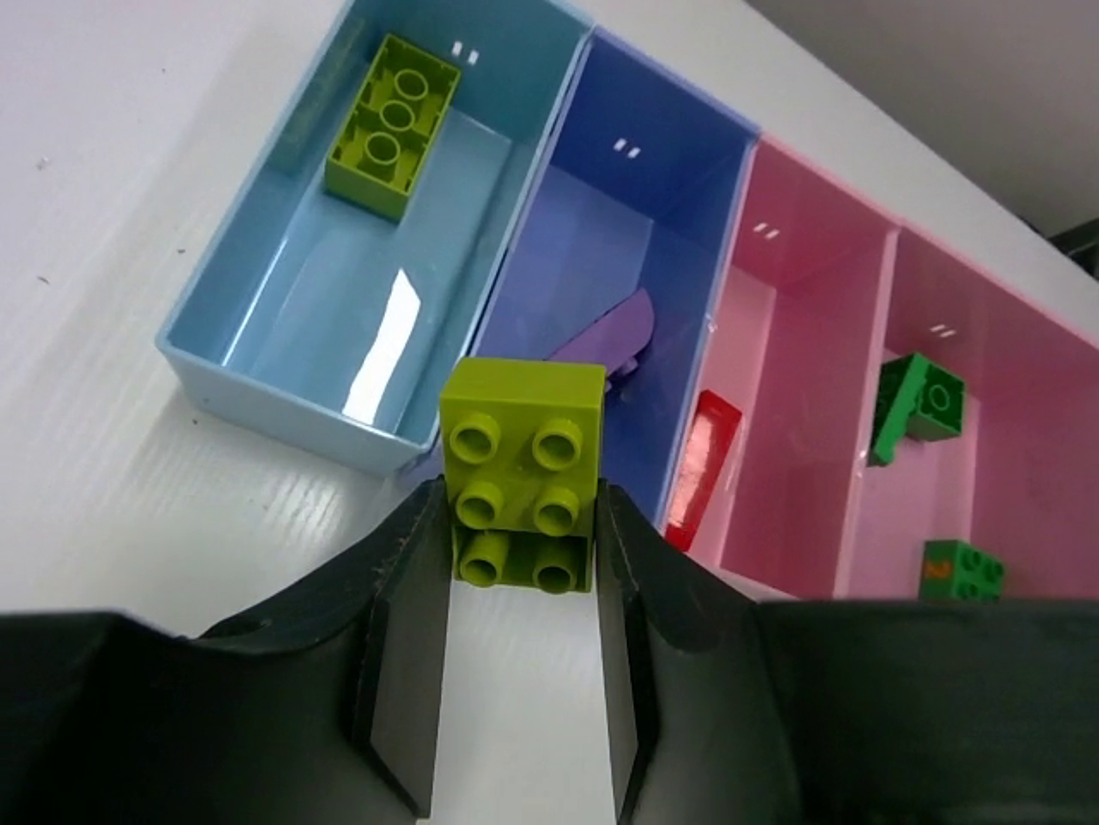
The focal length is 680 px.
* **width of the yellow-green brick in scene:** 0.031 m.
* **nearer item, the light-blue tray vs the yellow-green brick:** The yellow-green brick.
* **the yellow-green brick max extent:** 0.048 m.
